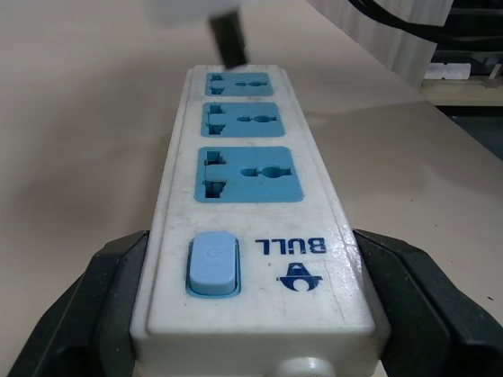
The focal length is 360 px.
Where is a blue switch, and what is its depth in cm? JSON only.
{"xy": [214, 263], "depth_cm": 8.2}
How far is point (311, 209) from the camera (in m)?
0.101
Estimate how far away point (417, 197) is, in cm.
16.3
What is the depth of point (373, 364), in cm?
7.9
